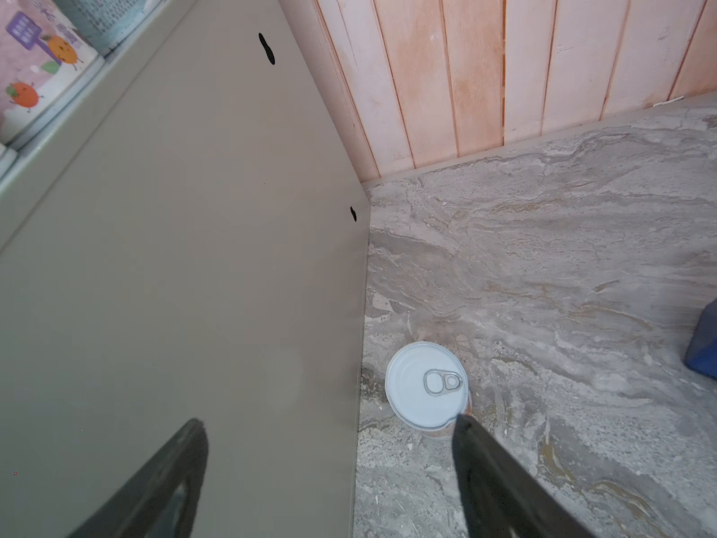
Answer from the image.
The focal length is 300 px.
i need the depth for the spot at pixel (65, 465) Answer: 9.5cm
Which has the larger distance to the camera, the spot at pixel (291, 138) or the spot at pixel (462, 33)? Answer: The spot at pixel (462, 33)
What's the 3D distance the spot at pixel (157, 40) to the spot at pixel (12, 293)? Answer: 14.1cm
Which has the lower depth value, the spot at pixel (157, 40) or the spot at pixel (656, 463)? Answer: The spot at pixel (157, 40)
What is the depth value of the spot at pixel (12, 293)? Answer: 8.6cm
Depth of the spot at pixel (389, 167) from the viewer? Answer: 56.0cm
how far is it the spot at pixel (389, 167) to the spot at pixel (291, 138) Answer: 30.9cm
